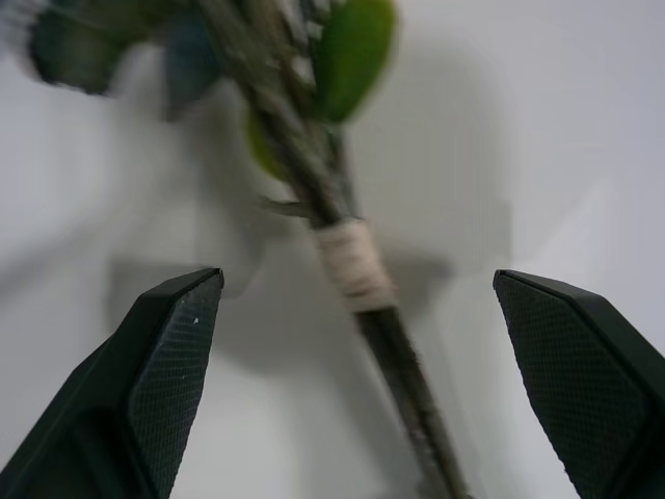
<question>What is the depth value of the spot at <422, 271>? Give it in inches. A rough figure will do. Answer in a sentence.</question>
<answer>In camera coordinates, the spot at <422, 271> has a depth of 4 in.</answer>
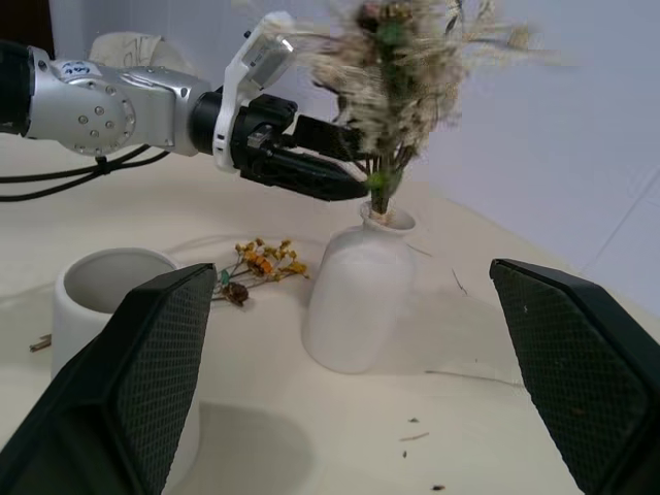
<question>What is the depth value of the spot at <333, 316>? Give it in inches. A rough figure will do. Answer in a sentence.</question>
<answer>In camera coordinates, the spot at <333, 316> has a depth of 13 in.</answer>
